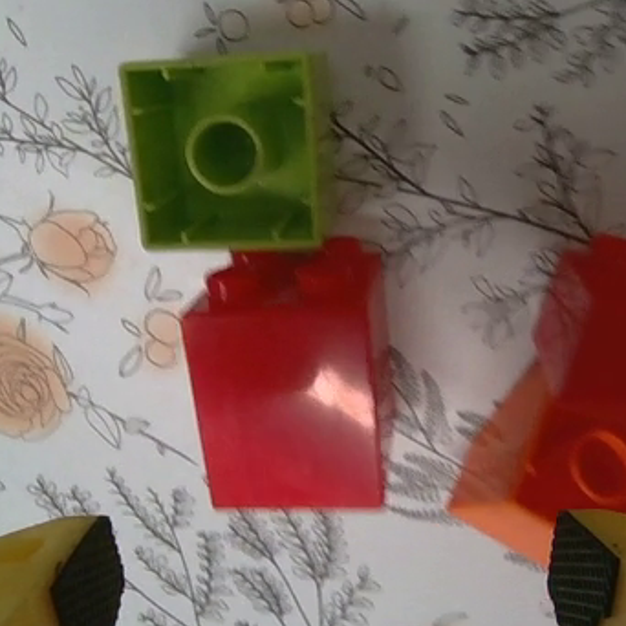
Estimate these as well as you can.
<question>If the orange brick at (579,465) is struck on the side facing toward the red brick at (291,374), which way does it get knocked from the camera's view, left or right?</question>
<answer>right</answer>
<question>To slide the orange brick at (579,465) horizontally in the image until it touches the red brick at (291,374), which way does the orange brick at (579,465) move, left or right?</question>
<answer>left</answer>
<question>In top-left-origin pixel coordinates, would checking whether the y of the green brick at (227,151) exceeds the y of the red brick at (291,374) return true?</question>
<answer>no</answer>
